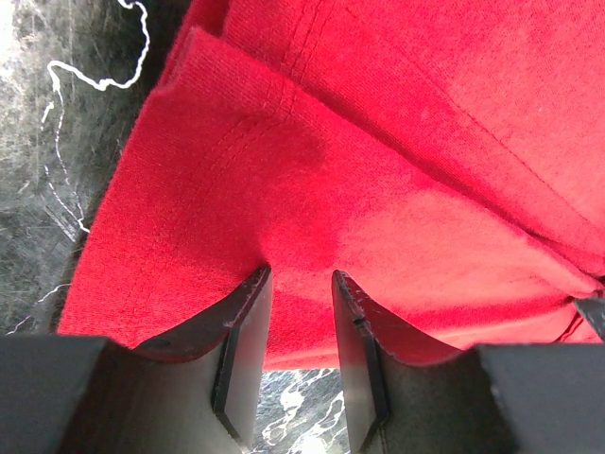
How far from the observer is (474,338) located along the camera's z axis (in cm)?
26.7

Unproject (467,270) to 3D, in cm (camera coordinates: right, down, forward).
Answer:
(9.5, 2.4, 21.4)

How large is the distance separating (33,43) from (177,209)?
0.053 m

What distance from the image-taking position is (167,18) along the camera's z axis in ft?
0.277

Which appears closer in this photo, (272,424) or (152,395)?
(152,395)

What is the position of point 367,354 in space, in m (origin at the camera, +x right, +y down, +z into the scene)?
(0.012, 0.022, 0.067)

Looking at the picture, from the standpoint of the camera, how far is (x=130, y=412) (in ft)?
0.124

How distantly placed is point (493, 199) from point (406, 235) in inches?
1.89

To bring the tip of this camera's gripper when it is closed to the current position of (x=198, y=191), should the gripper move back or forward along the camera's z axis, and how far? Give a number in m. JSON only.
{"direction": "back", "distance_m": 0.036}

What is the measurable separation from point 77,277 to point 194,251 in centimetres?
3.6

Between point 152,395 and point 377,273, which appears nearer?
point 152,395

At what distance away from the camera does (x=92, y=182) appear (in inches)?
4.00

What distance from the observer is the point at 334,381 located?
246 mm

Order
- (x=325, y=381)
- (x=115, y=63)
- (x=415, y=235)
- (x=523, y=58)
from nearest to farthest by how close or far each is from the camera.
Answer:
(x=115, y=63) < (x=523, y=58) < (x=415, y=235) < (x=325, y=381)

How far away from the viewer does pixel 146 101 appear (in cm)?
9.0

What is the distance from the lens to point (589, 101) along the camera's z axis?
0.157 meters

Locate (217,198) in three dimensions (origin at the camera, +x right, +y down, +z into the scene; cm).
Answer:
(-2.7, -1.0, 11.8)

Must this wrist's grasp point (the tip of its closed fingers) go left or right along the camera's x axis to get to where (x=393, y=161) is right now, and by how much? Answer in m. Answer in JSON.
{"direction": "right", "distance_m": 0.034}

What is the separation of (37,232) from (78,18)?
6.0 cm

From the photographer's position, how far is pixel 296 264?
0.155 m

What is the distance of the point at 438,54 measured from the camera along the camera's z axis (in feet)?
0.376

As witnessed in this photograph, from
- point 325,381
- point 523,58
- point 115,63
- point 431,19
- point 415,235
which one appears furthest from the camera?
point 325,381

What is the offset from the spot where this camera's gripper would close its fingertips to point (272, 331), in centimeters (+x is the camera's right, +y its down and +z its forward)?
(-1.3, 2.9, 2.7)

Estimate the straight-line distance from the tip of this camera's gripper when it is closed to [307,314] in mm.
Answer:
39

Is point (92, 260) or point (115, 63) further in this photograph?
point (92, 260)

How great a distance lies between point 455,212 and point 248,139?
0.337ft

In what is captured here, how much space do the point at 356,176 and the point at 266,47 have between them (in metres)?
0.054
